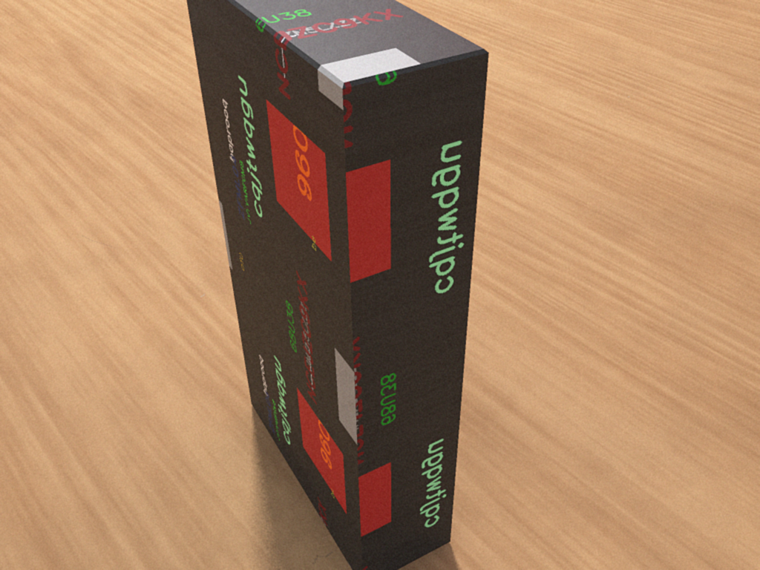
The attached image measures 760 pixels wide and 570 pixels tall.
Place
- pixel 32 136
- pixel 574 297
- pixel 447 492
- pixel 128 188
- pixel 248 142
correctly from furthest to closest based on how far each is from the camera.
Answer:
pixel 32 136, pixel 128 188, pixel 574 297, pixel 447 492, pixel 248 142

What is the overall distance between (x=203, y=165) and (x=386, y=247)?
0.335 meters

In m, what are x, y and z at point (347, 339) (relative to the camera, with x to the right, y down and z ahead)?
(-0.008, 0.014, 0.195)

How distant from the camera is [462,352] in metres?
0.218

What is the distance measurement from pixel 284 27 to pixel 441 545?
0.183 metres

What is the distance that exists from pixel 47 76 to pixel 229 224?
420 mm

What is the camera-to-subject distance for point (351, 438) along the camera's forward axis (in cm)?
21.9

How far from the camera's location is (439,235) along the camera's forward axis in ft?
0.615

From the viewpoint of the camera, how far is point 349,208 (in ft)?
0.553

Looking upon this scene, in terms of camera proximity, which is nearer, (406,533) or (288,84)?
(288,84)

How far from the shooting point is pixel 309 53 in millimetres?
164

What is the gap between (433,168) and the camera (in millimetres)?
175

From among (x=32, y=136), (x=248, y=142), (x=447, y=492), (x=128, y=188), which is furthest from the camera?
(x=32, y=136)

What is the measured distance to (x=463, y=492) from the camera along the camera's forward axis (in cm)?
29.2

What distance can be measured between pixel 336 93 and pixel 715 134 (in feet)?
1.416

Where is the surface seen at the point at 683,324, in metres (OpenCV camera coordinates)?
(0.142, 0.019, 0.365)

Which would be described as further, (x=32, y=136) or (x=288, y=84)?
(x=32, y=136)

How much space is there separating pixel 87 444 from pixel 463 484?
5.91 inches

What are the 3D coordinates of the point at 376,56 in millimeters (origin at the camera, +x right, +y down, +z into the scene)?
(-1, -48, 162)

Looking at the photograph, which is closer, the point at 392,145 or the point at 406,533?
the point at 392,145

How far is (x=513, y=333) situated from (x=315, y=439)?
13.9 cm

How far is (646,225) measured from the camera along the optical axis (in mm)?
431

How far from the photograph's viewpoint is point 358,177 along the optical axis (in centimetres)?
16.5
